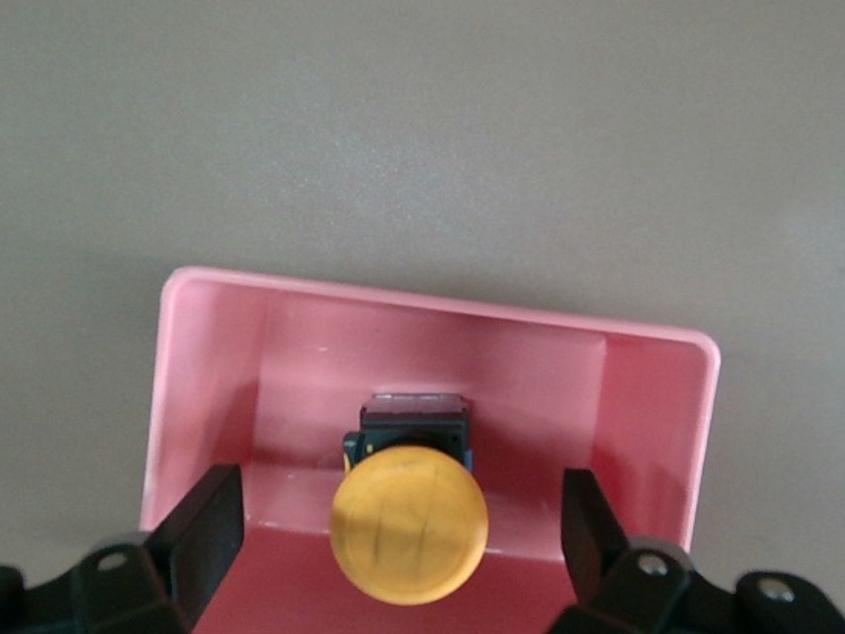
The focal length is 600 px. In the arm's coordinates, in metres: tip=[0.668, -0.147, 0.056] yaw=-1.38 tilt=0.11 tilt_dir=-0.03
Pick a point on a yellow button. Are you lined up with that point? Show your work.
Yellow button: pixel (410, 510)
Going straight down, the gripper lands at: (408, 487)
Offset right in the image ≈ 0.001 m
Offset up in the image ≈ 0.004 m
Image right, in the arm's axes = (cos(yaw), sin(yaw)) = (cos(-1.38), sin(-1.38)) = (0.190, -0.982)
Image up, in the arm's axes = (-sin(yaw), cos(yaw)) = (0.982, 0.190)
Move = offset right * image right + offset up * image up = 0.001 * (0.190, -0.982) + 0.004 * (0.982, 0.190) = (0.004, 0.000) m
Goal = tip + move = (0.668, -0.147) + (0.004, 0.000) = (0.672, -0.147) m
Distance to move = sqrt(0.004^2 + 0.000^2) = 0.004 m
Lined up (within 0.02 m)? 0.004 < 0.02, so yes
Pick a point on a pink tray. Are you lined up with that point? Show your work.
Pink tray: pixel (270, 361)
Going straight down, the gripper lands at: (408, 487)
Offset right in the image ≈ -0.052 m
Offset up in the image ≈ 0.027 m
Image right, in the arm's axes = (cos(yaw), sin(yaw)) = (cos(-1.38), sin(-1.38)) = (0.190, -0.982)
Image up, in the arm's axes = (-sin(yaw), cos(yaw)) = (0.982, 0.190)
Move = offset right * image right + offset up * image up = -0.052 * (0.190, -0.982) + 0.027 * (0.982, 0.190) = (0.017, 0.056) m
Goal = tip + move = (0.668, -0.147) + (0.017, 0.056) = (0.685, -0.091) m
Distance to move = sqrt(0.017^2 + 0.056^2) = 0.059 m
Lined up (within 0.02 m)? 0.059 >= 0.02, so no
